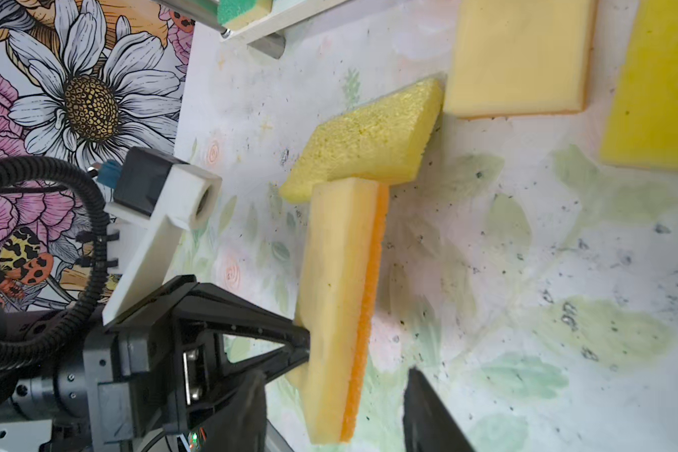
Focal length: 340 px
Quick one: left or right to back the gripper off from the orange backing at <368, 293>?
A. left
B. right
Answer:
A. left
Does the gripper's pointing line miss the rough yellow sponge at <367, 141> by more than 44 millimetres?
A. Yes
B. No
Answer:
B. No
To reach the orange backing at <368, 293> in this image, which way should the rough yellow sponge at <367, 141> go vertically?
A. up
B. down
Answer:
B. down
